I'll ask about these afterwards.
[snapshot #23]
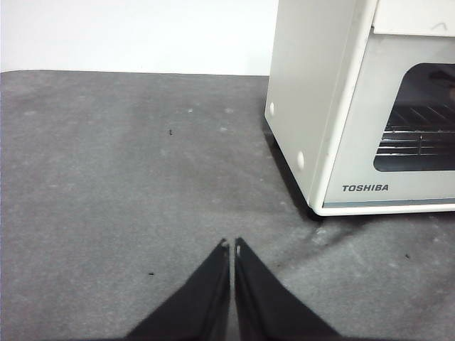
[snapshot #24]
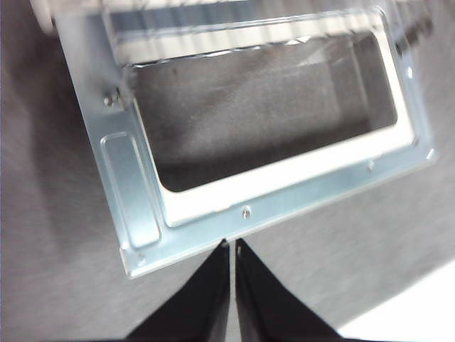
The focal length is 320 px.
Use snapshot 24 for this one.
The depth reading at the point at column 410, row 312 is 341mm.
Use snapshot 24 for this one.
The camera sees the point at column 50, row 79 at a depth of 224mm.
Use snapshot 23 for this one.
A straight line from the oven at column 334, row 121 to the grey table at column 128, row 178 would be 228mm long.
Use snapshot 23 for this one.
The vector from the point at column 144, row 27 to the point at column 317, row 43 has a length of 468mm.
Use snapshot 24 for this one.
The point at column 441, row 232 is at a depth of 367mm.
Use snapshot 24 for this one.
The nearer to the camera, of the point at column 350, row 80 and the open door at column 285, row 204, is the open door at column 285, row 204.
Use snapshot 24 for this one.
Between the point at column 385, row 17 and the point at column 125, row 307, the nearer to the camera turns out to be the point at column 125, row 307.
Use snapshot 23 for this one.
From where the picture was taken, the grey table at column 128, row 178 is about 355mm away.
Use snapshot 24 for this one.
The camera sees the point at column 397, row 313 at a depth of 334mm.
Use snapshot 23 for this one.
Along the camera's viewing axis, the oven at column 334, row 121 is 234mm out.
